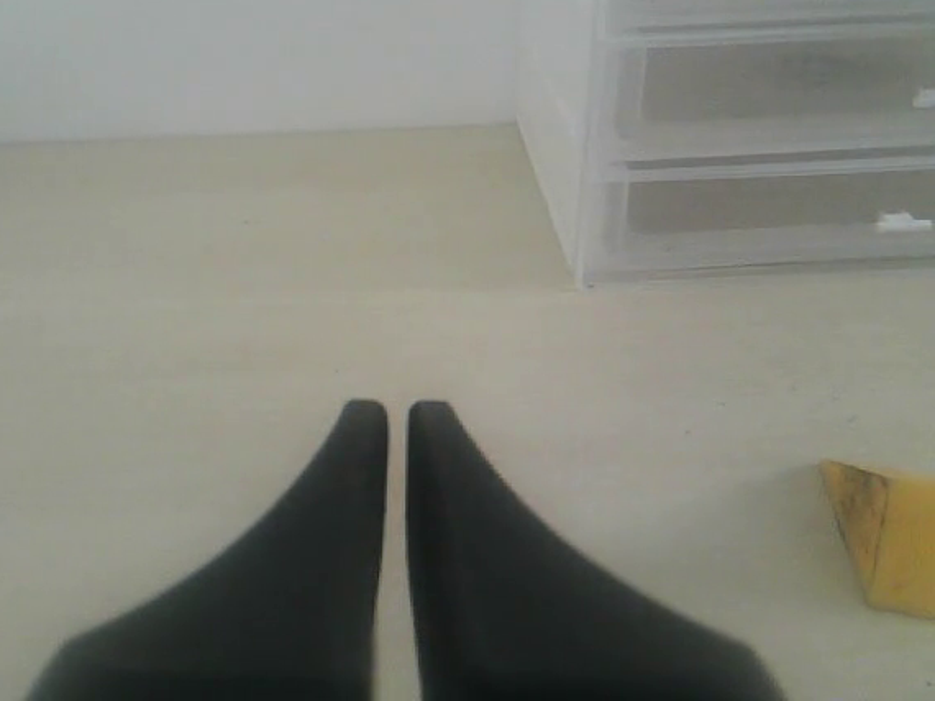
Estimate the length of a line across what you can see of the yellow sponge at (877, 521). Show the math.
Real size ≈ 5.1 cm
Endpoints: (877, 470), (877, 608)
Size in pixels = 608 - 470 = 138 px
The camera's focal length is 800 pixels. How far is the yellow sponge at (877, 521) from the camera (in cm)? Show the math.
Depth = focal length × real size / size in pixels = 800 × 5.1 / 138 = 29.6 cm
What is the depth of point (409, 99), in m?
0.680
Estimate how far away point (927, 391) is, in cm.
39.6
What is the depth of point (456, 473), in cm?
9.3
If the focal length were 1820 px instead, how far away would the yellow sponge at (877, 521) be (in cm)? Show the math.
Depth = focal length × real size / size in pixels = 1820 × 5.1 / 138 = 67.3 cm
